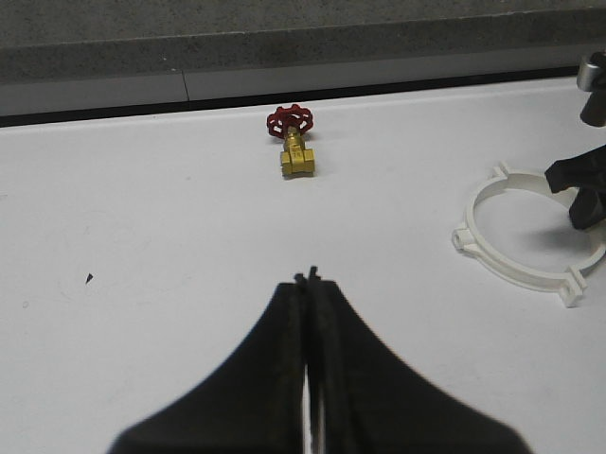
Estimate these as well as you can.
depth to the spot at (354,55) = 0.535m
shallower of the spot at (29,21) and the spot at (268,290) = The spot at (268,290)
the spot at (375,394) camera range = 0.070m
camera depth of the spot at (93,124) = 0.547m
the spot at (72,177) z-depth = 0.488m
